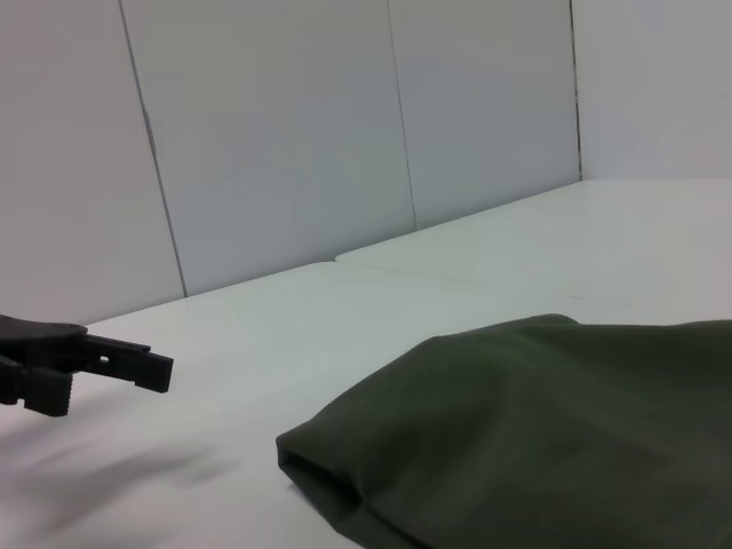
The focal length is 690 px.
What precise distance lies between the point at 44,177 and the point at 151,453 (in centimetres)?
44.6

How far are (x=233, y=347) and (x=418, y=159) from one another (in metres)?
0.542

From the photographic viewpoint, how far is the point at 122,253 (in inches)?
32.32

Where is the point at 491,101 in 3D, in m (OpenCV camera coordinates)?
(0.196, -0.291, 1.155)

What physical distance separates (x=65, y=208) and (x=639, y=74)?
90.6 cm

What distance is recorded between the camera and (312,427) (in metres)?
0.367

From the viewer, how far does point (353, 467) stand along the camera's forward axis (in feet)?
1.105

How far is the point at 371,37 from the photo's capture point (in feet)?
3.256

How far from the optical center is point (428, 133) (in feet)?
3.557

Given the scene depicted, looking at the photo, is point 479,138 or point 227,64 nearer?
point 227,64

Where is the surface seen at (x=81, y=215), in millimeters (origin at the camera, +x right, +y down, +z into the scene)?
(-329, -69, 789)

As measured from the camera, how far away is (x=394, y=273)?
2.726ft

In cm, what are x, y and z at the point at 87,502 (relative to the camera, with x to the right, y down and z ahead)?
(-15.7, 12.5, 38.6)

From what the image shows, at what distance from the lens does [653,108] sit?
115.5 cm

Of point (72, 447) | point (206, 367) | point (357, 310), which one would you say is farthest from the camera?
point (357, 310)

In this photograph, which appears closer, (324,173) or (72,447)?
(72,447)

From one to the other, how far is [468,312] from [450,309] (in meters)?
0.026

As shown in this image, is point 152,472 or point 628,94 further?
point 628,94

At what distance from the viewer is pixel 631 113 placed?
1188 mm

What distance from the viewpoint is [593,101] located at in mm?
1240

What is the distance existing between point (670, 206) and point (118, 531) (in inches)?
33.48

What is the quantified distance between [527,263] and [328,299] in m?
0.229

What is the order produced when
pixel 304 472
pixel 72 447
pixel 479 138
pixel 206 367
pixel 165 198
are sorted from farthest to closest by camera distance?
pixel 479 138
pixel 165 198
pixel 206 367
pixel 72 447
pixel 304 472
